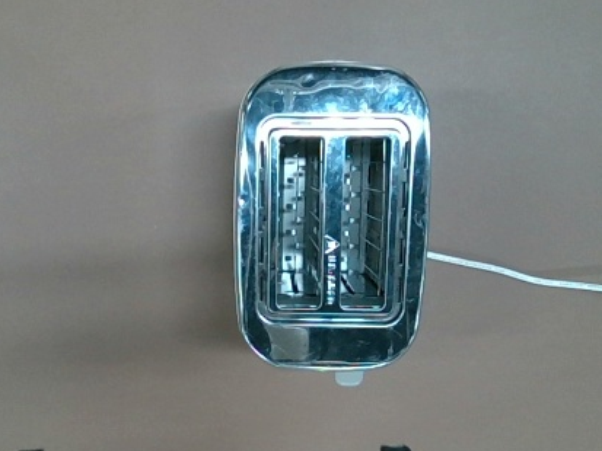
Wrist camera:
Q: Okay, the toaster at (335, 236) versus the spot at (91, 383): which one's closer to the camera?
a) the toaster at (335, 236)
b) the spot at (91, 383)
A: a
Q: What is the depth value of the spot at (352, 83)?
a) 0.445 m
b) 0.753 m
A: a
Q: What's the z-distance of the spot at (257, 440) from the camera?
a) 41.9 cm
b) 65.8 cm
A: b
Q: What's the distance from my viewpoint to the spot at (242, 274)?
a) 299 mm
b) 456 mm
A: b
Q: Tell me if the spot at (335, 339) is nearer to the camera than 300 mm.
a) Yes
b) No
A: b
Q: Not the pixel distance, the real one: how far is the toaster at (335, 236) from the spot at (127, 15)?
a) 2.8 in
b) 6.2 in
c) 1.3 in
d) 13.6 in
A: d
